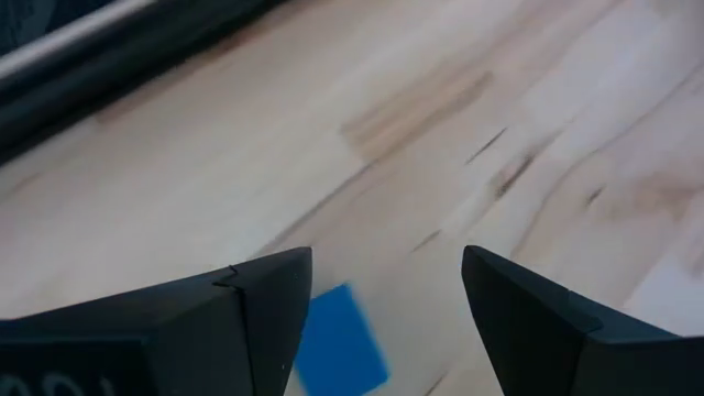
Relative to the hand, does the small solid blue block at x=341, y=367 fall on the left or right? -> left
